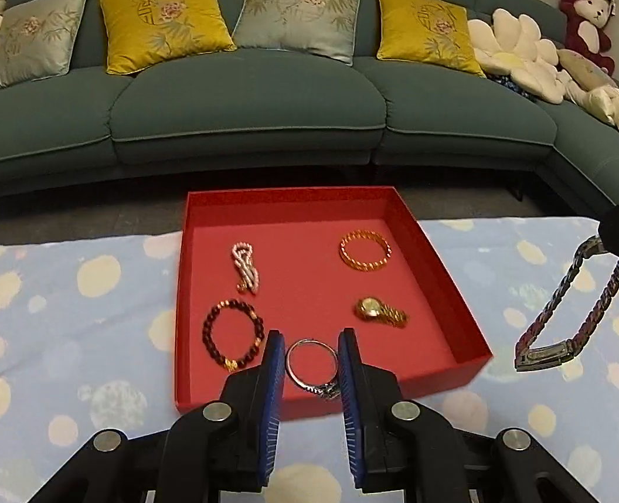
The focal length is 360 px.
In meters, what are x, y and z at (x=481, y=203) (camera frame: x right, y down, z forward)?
(0.635, -0.179, 1.230)

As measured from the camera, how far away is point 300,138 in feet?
2.838

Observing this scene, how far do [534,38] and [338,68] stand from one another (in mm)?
1139

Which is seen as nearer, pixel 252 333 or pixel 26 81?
pixel 252 333

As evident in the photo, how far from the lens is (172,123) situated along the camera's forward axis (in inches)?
30.36

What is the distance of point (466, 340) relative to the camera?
11.36 inches

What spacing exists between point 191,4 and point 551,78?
4.949ft

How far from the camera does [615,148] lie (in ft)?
2.884

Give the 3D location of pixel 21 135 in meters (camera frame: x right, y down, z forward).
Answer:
(-0.734, -0.297, 0.676)

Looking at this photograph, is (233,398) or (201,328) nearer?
(233,398)

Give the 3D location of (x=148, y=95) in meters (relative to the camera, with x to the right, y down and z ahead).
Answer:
(-0.401, -0.387, 0.779)

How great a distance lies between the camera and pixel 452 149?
3.197 feet

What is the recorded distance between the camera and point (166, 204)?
105.4 centimetres

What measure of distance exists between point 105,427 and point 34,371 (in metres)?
0.095

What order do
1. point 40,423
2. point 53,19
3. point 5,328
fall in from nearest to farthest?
point 40,423 < point 5,328 < point 53,19

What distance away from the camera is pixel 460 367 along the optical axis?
24.9 centimetres

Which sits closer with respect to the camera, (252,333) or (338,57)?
(252,333)

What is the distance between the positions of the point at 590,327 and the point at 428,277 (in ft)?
0.745

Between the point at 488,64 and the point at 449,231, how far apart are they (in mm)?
1100

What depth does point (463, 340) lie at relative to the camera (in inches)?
11.50

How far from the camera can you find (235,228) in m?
0.407

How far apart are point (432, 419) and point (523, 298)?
1.216 ft

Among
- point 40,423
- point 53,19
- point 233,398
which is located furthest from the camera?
point 53,19
